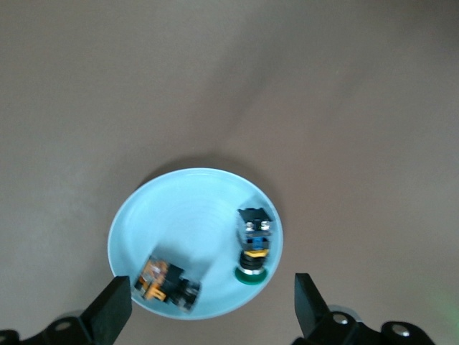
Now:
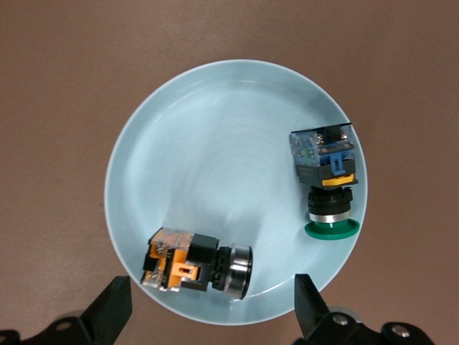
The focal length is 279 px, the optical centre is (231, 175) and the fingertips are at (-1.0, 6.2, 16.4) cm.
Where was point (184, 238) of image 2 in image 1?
[162, 270]
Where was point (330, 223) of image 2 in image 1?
[248, 274]
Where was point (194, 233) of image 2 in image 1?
[170, 264]
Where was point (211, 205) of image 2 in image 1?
[182, 249]
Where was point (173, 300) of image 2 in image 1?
[147, 304]
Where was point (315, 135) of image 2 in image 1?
[246, 224]
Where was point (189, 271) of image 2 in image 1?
[160, 295]
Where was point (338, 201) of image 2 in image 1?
[254, 263]
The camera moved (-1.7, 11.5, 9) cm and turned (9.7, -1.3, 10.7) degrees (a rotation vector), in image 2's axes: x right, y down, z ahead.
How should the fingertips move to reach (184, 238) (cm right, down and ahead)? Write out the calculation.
Match in image 1: (162, 270)
Lens distortion: small
Without the rotation = (162, 270) rotated by (-9.7, 1.3, -10.7) degrees = (188, 337)
Parallax in y = 337 - 238 = 99 px
Pixels from centre = 337 - 175 = 162 px
Depth = (focal length · move down - pixels from centre · move ahead) / parallax = (279 · 11.5 - 162 · 9) / 99 = (3208.5 - 1458) / 99 = 1750.5 / 99 = 17.7 cm
Right of the camera = (x - centre x) · depth / focal length = (184 - 231) · 17.7 / 279 = -3.0 cm
Down from the camera = (y - centre y) · depth / focal length = (238 - 175) · 17.7 / 279 = 4.0 cm
From the fingertips = (right, down, depth) - fingertips = (-3.0, 4.0, 17.7) - (-1.0, 6.2, 16.4) = (-2.0, -2.2, 1.3) cm
Between the fingers? no
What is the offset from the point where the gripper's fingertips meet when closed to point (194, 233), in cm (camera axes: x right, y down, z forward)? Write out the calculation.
Match in image 1: (170, 264)
Lens distortion: small
Without the rotation = (170, 264) rotated by (-9.7, 1.3, -10.7) degrees = (196, 329)
Parallax in y = 329 - 233 = 96 px
Pixels from centre = 329 - 175 = 154 px
Depth = (focal length · move down - pixels from centre · move ahead) / parallax = (279 · 11.5 - 154 · 9) / 96 = (3208.5 - 1386) / 96 = 1822.5 / 96 = 19.0 cm
Right of the camera = (x - centre x) · depth / focal length = (194 - 231) · 19.0 / 279 = -2.5 cm
Down from the camera = (y - centre y) · depth / focal length = (233 - 175) · 19.0 / 279 = 3.9 cm
From the fingertips = (right, down, depth) - fingertips = (-2.5, 3.9, 19.0) - (-1.0, 6.2, 16.4) = (-1.5, -2.3, 2.6) cm
Between the fingers? no
